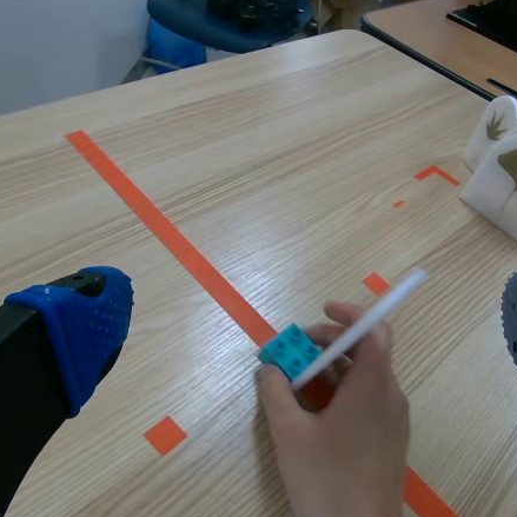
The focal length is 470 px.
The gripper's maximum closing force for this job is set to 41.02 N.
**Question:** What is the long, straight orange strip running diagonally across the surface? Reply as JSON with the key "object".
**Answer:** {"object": "tape"}

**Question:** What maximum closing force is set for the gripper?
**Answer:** The maximum closing force is set to 41.02 N.

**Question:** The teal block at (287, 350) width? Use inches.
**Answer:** 1.2 inches.

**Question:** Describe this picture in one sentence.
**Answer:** A person's hand holds a small studded block and a white stick-like object over a light wood-grain table marked with orange tape, with blue-tipped gripper parts at the left edge.

